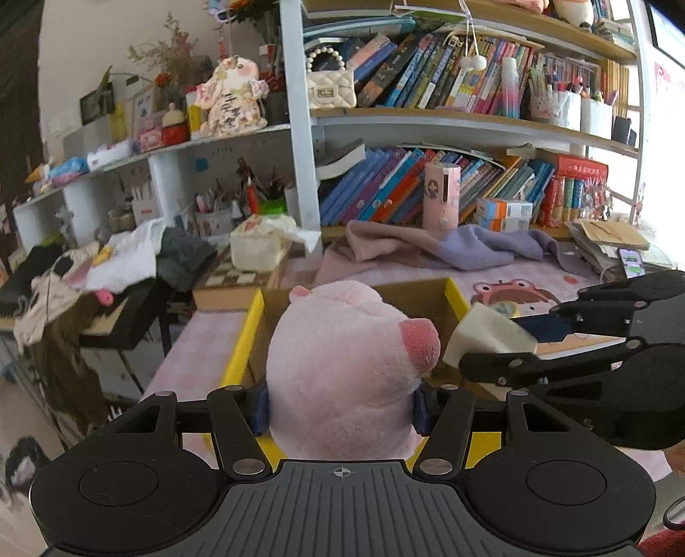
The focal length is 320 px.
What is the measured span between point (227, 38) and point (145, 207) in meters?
0.533

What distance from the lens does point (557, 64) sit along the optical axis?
52.8 centimetres

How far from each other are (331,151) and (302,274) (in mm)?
374

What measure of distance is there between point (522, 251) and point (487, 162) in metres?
0.243

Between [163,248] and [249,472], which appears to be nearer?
[249,472]

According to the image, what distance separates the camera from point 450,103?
61.6 centimetres

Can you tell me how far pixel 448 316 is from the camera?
37.4 centimetres

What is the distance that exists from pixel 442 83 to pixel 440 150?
0.169 meters

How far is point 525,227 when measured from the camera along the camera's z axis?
71.0 centimetres

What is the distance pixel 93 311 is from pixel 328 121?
698 millimetres

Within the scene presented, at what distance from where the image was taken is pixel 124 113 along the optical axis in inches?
30.09

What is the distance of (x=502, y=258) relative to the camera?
25.05 inches

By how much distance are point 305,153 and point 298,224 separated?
0.175 metres

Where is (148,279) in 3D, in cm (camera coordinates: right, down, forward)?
(-42.5, -3.6, 60.1)

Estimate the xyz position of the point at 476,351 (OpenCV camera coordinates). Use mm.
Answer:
(75, 32, 169)

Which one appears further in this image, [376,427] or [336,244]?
[336,244]

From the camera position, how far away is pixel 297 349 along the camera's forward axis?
111 millimetres

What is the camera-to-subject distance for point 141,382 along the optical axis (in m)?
1.045

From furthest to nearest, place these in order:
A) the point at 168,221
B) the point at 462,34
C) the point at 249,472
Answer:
the point at 168,221
the point at 462,34
the point at 249,472

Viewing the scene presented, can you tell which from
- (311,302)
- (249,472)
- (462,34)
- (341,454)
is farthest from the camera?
(462,34)

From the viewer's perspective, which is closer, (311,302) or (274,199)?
(311,302)

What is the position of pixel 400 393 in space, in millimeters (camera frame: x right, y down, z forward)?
(19, 33, 105)

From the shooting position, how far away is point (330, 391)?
103 millimetres
